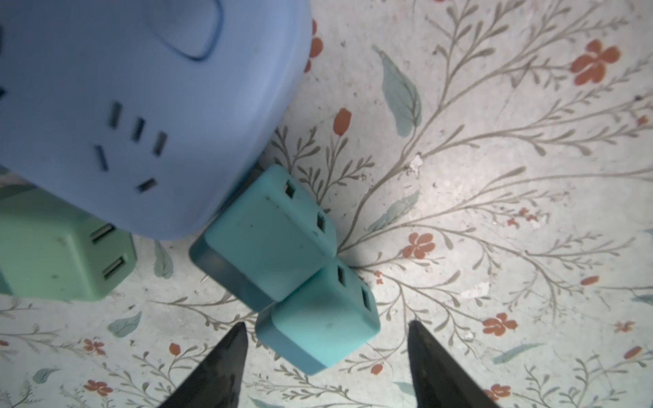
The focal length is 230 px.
If a laser dot intended for the blue cube socket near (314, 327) fell on the block near (66, 255), would the dot be off to the left or right of where it should be?
A: right B: left
=> B
Would moving the blue cube socket leftward in the camera view bring it horizontally closer to the block near (66, 255)?
A: no B: yes
=> B
If rows were numbered upward starting from the bottom edge, which of the blue cube socket or the block near (66, 255) would be in a lower-numbered row?
A: the block B: the blue cube socket
=> B
